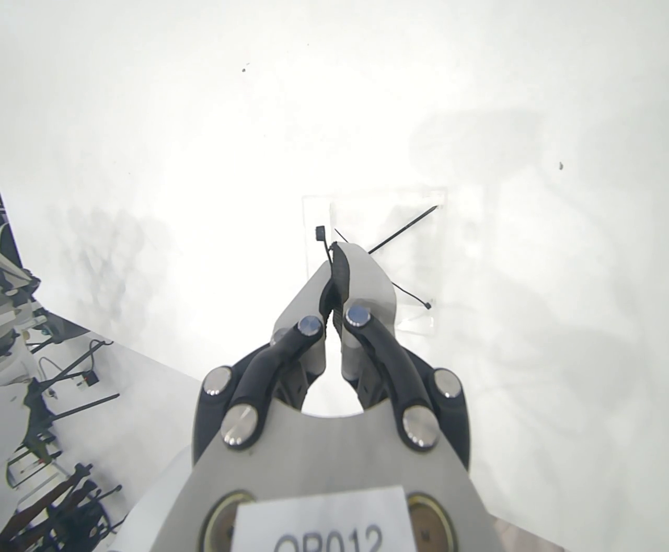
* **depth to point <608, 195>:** 13 cm
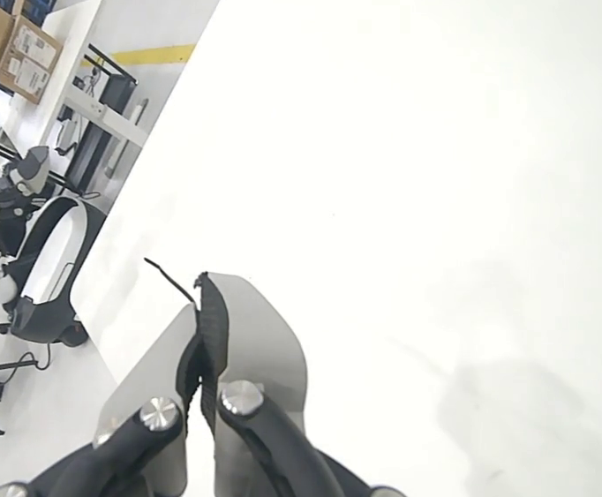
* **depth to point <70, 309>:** 166 cm
